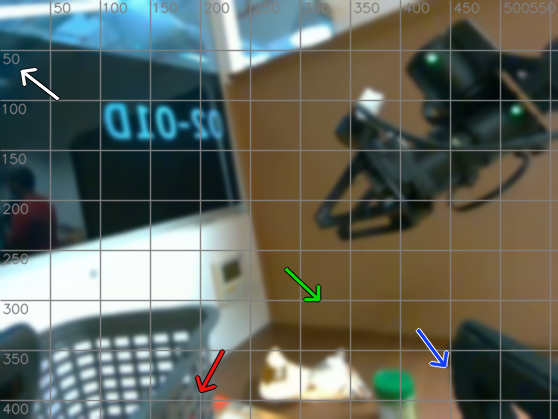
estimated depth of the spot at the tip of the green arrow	45.3 inches.
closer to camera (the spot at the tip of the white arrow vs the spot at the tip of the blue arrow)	The spot at the tip of the white arrow.
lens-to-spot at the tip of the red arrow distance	17.9 inches.
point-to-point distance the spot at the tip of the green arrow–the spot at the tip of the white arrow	36.9 inches.
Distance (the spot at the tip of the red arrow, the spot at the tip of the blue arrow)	24.0 inches.
